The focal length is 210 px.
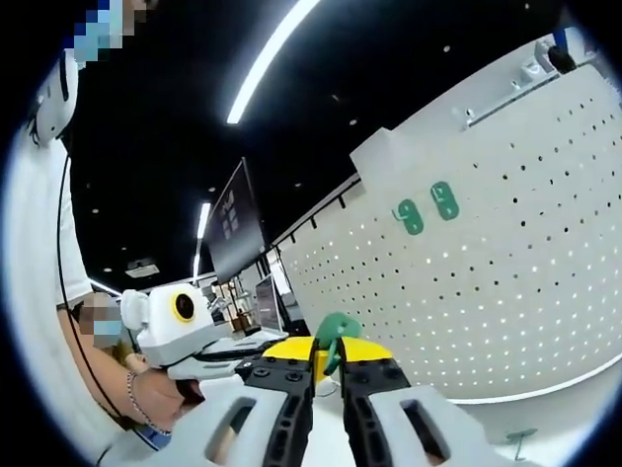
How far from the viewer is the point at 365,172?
2966 mm

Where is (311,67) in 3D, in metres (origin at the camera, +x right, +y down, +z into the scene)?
(-0.029, -1.716, 1.662)

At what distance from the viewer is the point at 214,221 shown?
0.984 meters

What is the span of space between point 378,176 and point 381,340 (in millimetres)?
2840

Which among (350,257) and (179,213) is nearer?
(350,257)

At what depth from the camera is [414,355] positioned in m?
0.255

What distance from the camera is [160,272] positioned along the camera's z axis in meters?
4.724

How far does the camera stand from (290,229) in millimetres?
5478

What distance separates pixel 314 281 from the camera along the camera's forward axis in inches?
16.53

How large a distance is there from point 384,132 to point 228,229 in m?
2.664

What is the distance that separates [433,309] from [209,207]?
11.043 ft

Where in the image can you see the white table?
[550,422]

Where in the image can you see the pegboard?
[510,293]

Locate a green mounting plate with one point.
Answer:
[338, 325]

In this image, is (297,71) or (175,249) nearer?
(297,71)

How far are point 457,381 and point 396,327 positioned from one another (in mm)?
142

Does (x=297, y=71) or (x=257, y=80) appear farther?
(x=297, y=71)

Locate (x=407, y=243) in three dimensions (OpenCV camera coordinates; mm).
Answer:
(124, 12, 249)

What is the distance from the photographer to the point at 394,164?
2.600 m

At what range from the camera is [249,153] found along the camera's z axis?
264.4 centimetres
